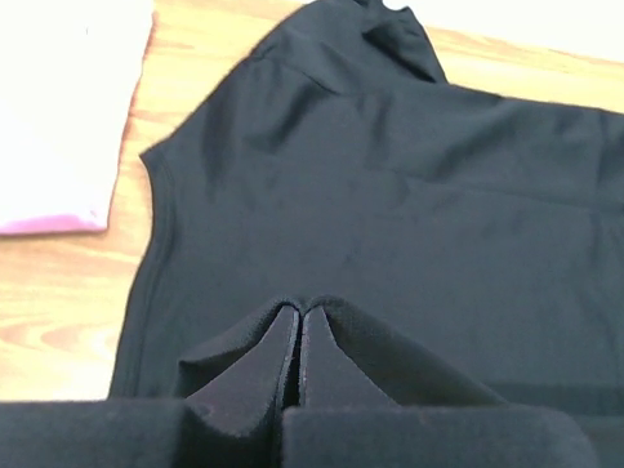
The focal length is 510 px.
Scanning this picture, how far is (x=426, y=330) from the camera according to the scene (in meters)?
0.325

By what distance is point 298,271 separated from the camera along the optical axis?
0.333 metres

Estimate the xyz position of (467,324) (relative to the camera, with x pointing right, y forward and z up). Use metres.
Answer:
(0.103, 0.330, -0.060)

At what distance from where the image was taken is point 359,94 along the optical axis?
403 millimetres

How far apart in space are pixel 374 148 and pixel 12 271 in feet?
0.844

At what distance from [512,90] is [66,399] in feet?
1.322

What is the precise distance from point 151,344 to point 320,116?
20.7 cm

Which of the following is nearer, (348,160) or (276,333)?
(276,333)

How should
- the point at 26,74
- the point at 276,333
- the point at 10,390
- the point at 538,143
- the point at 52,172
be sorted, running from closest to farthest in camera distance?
the point at 276,333, the point at 10,390, the point at 52,172, the point at 26,74, the point at 538,143

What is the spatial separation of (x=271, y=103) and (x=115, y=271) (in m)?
0.169

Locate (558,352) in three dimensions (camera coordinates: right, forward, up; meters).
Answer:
(0.165, 0.328, -0.079)

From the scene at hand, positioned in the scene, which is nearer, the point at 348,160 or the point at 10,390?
the point at 10,390

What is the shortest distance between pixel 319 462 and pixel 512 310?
13.33 inches

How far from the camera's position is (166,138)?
1.193 ft

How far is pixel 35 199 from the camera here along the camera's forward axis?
0.299 meters

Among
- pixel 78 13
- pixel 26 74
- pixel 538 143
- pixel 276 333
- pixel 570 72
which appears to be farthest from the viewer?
pixel 570 72

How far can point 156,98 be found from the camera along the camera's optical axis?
38.1cm

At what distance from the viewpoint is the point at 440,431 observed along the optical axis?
3.1 centimetres

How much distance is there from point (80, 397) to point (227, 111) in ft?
0.718

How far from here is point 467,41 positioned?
0.447 meters

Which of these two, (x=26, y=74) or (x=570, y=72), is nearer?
(x=26, y=74)

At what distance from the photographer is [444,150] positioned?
15.30 inches

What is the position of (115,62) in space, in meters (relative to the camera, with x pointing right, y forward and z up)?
(-0.143, 0.374, 0.125)
